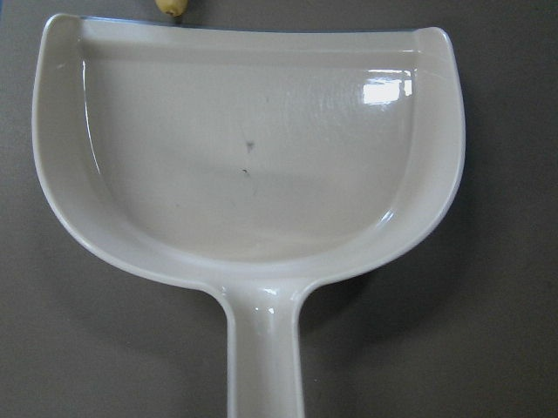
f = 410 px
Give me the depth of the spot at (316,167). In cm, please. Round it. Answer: 25
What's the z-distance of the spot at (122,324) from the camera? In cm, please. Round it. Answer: 22
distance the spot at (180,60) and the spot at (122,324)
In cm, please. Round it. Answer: 16
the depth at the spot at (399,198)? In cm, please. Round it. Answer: 25
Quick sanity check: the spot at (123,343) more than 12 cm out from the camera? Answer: Yes.
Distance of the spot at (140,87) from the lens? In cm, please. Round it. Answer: 25
